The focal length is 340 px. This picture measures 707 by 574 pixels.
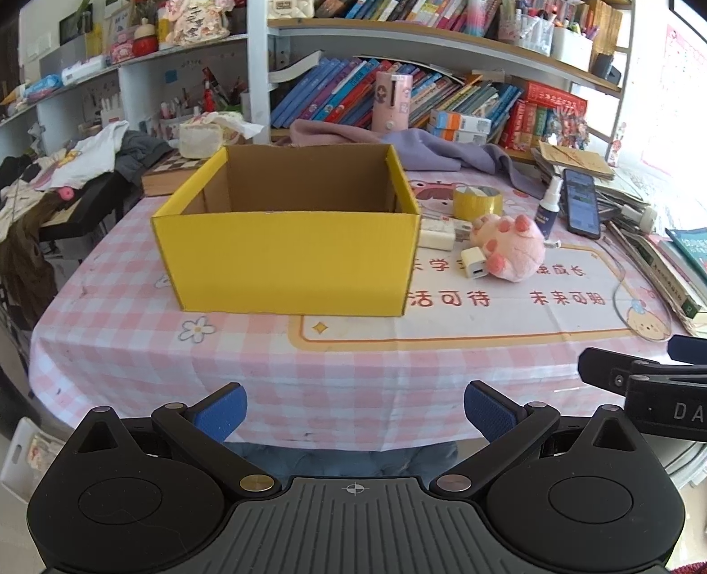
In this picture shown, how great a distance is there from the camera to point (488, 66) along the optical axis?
77.0 centimetres

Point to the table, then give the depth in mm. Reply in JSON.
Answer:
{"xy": [131, 353], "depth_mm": 286}

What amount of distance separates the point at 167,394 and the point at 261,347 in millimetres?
140

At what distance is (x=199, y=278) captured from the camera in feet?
0.982

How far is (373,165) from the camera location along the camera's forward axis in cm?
43.5

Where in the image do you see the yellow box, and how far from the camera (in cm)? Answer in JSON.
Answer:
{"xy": [288, 259], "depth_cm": 28.8}

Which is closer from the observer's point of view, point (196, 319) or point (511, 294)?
point (196, 319)

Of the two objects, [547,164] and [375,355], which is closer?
[375,355]

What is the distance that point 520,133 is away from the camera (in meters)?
0.796

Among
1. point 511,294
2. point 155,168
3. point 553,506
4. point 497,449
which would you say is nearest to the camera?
point 553,506

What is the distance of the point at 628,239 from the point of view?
50.5 centimetres

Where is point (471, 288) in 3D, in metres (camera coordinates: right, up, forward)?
(0.140, -0.001, 0.382)

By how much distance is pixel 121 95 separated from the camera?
0.640 meters

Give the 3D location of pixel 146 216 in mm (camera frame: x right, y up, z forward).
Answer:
(-361, 128, 498)

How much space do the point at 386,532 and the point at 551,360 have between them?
1.070ft

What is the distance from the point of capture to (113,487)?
0.046 m

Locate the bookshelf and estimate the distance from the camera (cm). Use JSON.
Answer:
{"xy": [445, 40], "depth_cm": 60.5}

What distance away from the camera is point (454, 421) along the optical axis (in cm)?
34.6

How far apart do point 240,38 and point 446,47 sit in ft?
1.817

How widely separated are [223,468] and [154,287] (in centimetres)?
36.7
